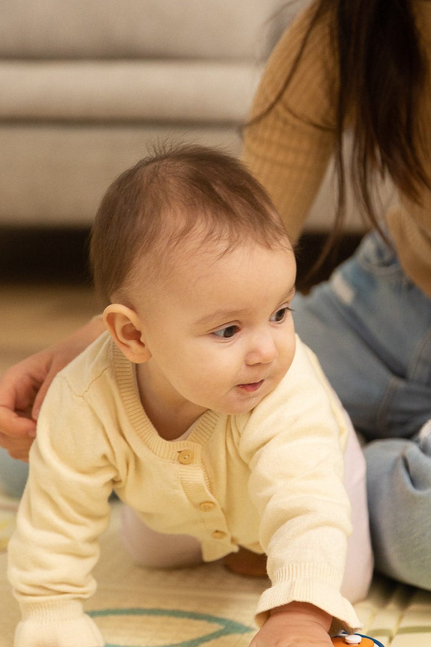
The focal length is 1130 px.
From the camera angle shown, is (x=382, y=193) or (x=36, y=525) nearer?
(x=36, y=525)

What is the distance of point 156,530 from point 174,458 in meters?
0.15

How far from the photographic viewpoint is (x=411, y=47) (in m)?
0.97

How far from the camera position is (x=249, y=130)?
1.09 m

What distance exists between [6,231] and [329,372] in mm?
2134

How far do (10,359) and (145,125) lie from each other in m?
0.64

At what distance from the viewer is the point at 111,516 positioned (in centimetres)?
112

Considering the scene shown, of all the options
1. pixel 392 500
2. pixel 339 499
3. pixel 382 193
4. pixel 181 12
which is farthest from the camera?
pixel 181 12

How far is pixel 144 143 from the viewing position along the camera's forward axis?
2201 millimetres

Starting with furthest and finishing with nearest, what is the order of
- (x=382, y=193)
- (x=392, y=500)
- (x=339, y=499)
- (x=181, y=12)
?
(x=181, y=12) > (x=382, y=193) > (x=392, y=500) > (x=339, y=499)

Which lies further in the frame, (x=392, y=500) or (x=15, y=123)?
(x=15, y=123)

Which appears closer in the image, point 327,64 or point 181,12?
point 327,64

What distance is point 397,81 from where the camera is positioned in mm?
966

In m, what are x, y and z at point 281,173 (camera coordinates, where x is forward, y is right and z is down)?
(1.08, 0.06, -0.14)

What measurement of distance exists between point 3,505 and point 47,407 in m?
0.36

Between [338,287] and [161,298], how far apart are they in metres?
0.49

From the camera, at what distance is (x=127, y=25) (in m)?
2.51

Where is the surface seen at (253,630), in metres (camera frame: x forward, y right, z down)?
(0.86, 0.03, 0.23)

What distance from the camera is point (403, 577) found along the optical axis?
91 cm

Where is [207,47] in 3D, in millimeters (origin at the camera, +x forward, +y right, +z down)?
(2493, -18, -600)

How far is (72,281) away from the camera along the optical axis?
2.48m

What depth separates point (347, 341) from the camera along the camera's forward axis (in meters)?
1.15

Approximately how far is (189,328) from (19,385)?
23 cm
